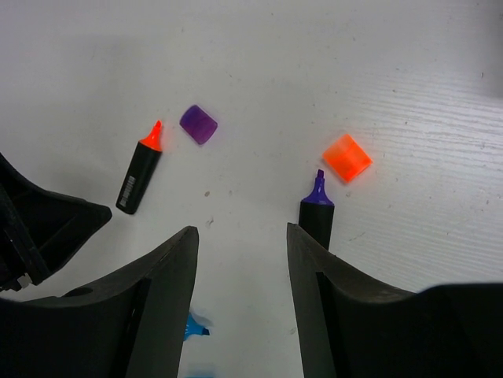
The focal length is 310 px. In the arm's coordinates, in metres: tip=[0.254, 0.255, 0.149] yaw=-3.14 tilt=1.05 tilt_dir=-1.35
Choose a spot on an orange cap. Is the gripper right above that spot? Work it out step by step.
Orange cap: pixel (344, 155)
Spot straight below the gripper: (299, 231)
Gap right in the image ≈ 0.041 m
Gap up in the image ≈ 0.059 m
Image right, in the arm's axes = (cos(yaw), sin(yaw)) = (cos(-3.14), sin(-3.14)) = (-1.000, -0.002)
Image up, in the arm's axes = (-sin(yaw), cos(yaw)) = (0.002, -1.000)
Move = gap right × image right + gap up × image up = 0.041 × (-1.000, -0.002) + 0.059 × (0.002, -1.000) = (-0.041, -0.059) m
Target = tip + move = (0.254, 0.255) + (-0.041, -0.059) = (0.213, 0.196) m
Distance to move = √((-0.041)² + (-0.059)²) = 0.072 m
Lined up (within 0.02 m)? 0.072 ≥ 0.02, so no
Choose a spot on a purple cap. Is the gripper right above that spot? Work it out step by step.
Purple cap: pixel (196, 122)
Spot straight below the gripper: (299, 231)
Gap right in the image ≈ -0.090 m
Gap up in the image ≈ 0.101 m
Image right, in the arm's axes = (cos(yaw), sin(yaw)) = (cos(-3.14), sin(-3.14)) = (-1.000, -0.002)
Image up, in the arm's axes = (-sin(yaw), cos(yaw)) = (0.002, -1.000)
Move = gap right × image right + gap up × image up = -0.090 × (-1.000, -0.002) + 0.101 × (0.002, -1.000) = (0.090, -0.101) m
Target = tip + move = (0.254, 0.255) + (0.090, -0.101) = (0.344, 0.154) m
Distance to move = √(0.090² + (-0.101)²) = 0.135 m
Lined up (within 0.02 m)? 0.135 ≥ 0.02, so no
